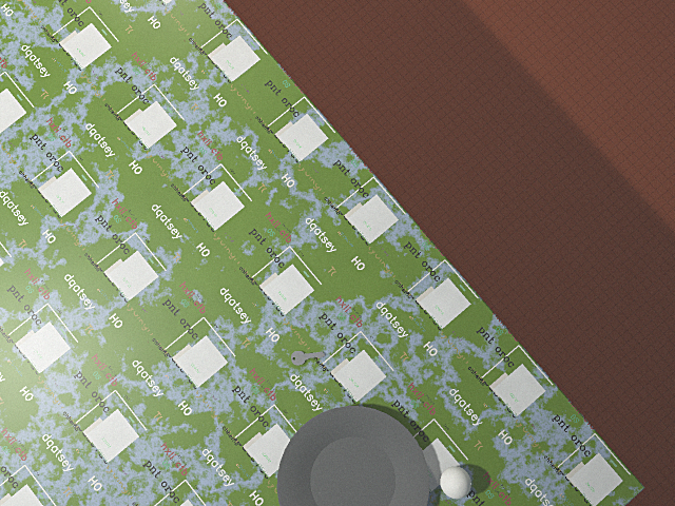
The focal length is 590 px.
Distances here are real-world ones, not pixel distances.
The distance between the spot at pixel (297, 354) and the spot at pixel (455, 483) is 26 cm.
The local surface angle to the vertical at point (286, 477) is 71 deg.
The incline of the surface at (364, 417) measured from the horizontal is 20 deg.
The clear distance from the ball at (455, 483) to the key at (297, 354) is 22 cm.
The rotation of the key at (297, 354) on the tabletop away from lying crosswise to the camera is 7 deg.
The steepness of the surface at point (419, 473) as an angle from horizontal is 20 deg.
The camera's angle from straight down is 6 deg.
